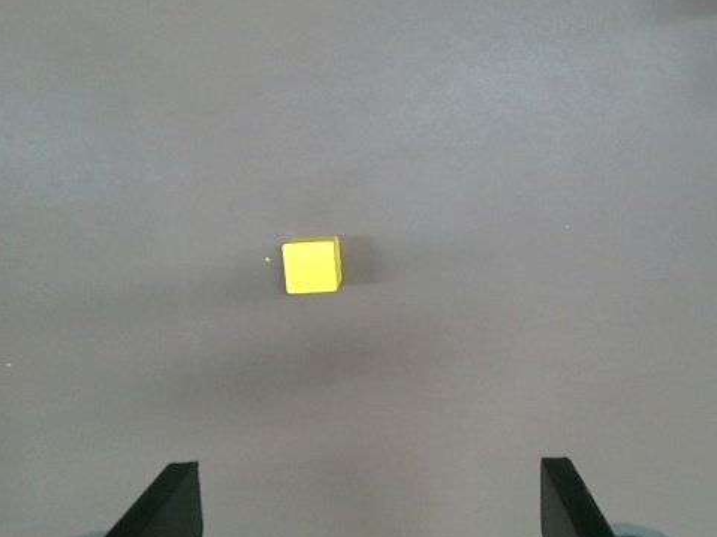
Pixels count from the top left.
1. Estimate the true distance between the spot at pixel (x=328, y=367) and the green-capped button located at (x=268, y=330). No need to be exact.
I don't see the green-capped button anywhere in the frame.
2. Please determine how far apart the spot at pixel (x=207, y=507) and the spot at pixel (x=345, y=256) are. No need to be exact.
About 13 inches.
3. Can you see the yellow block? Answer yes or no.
Yes.
